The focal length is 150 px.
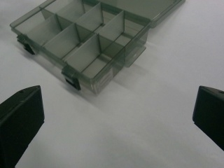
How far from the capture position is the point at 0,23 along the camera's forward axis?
12.63 inches

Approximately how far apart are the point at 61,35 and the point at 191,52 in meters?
0.199

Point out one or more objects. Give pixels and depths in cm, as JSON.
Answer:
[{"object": "box", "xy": [80, 38], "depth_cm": 25.6}]

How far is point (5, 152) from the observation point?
5.6 cm

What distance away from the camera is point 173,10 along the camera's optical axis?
293mm

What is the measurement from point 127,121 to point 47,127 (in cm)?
10.1

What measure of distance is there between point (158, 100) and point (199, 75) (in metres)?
0.069

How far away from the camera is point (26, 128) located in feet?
0.230

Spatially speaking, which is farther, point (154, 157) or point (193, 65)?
point (193, 65)

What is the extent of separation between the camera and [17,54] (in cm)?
26.5

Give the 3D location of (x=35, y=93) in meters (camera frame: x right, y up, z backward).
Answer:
(-0.041, -0.005, -0.078)

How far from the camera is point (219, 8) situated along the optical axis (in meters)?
0.285

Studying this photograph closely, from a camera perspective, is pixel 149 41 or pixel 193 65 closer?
pixel 193 65

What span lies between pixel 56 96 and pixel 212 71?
220 millimetres

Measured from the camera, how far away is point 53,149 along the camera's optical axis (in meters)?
0.175

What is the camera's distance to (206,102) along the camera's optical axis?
0.279 feet

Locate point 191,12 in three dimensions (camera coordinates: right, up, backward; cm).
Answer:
(14.6, 13.2, -28.6)

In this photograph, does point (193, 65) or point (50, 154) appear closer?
point (50, 154)
